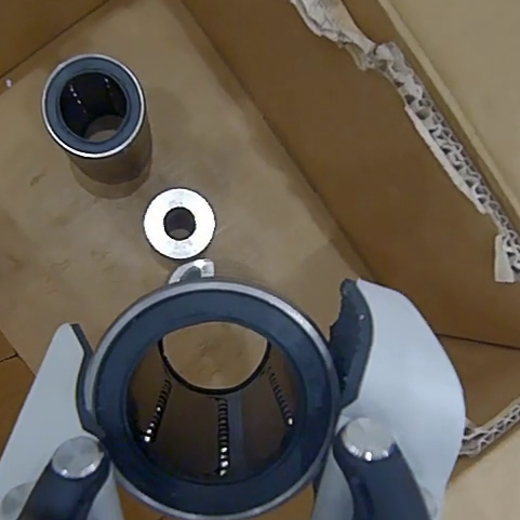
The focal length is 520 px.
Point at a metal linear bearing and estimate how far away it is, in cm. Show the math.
Position in the image: (121, 408)
Edges: (148, 295), (282, 504)
Apparent span = sqrt((282 - 148)**2 + (504 - 295)**2) = 248 px
Physical span ~ 4.9 cm
Distance = focal length * physical span / apparent span = 520 * 4.9 / 248 = 10.3 cm
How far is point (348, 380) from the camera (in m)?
0.099
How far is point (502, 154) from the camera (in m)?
0.178
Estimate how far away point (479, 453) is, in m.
0.198
